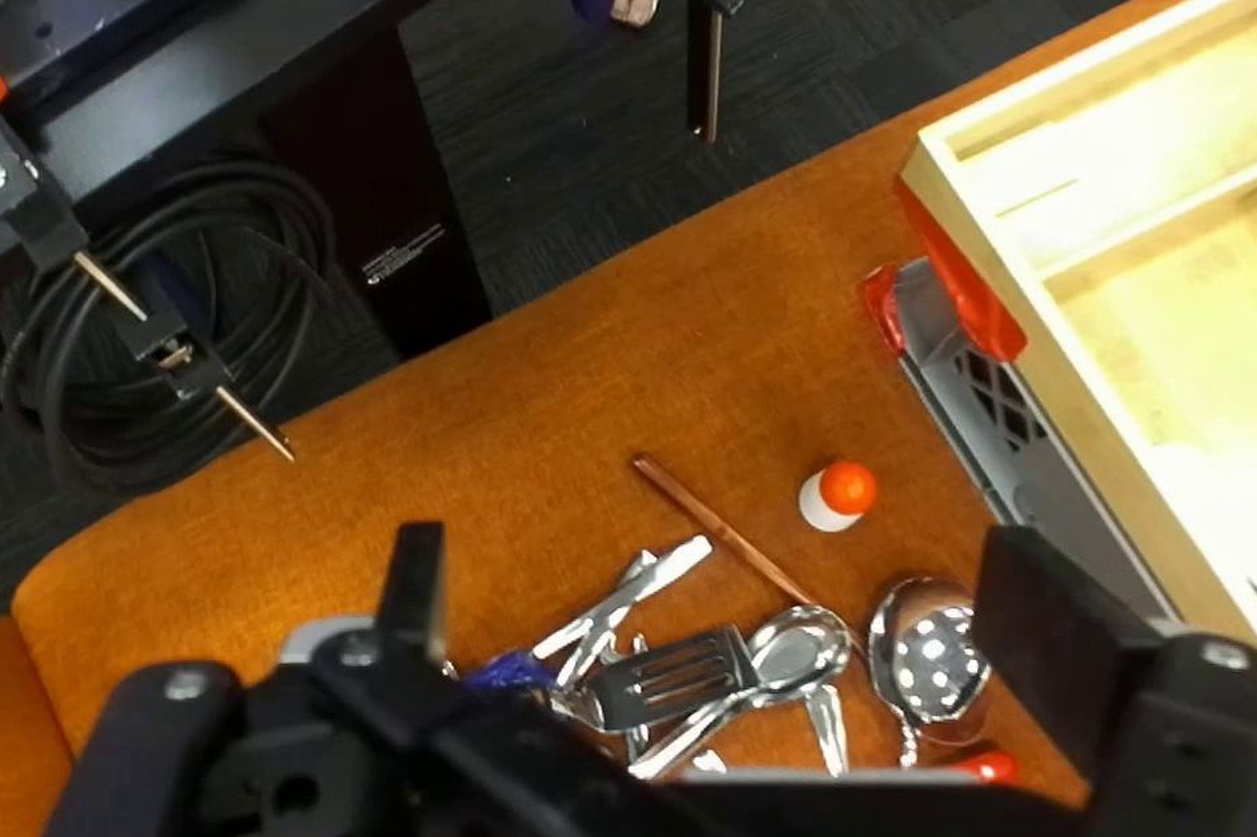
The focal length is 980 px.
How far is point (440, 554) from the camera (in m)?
0.145
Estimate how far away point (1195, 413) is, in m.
0.434
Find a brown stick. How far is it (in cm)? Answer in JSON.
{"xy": [727, 538], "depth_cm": 54.7}
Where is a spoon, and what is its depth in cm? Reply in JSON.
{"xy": [928, 667], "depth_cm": 51.2}
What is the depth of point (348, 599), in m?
0.574
